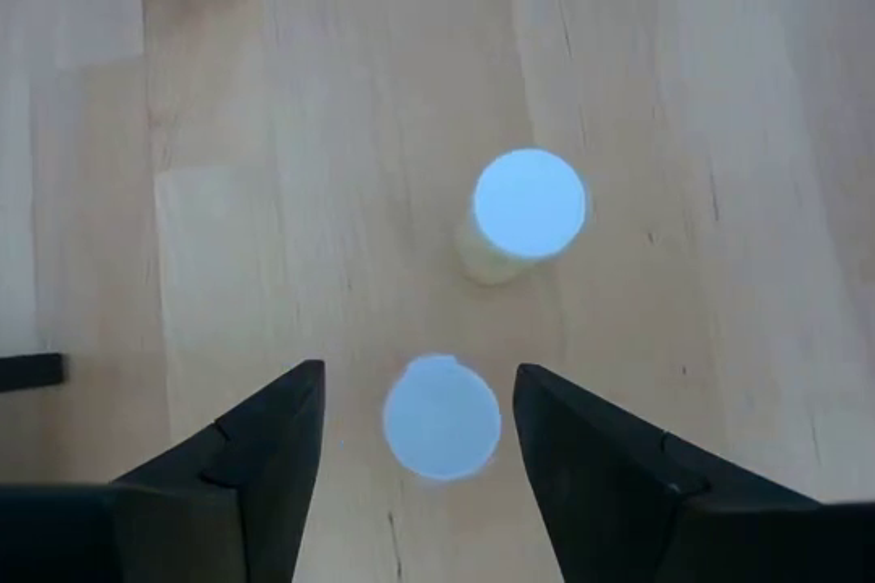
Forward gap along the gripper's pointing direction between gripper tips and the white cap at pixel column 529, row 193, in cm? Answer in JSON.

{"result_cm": 2.7}

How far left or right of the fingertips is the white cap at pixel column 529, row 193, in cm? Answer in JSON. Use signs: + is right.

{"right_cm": 2.6}

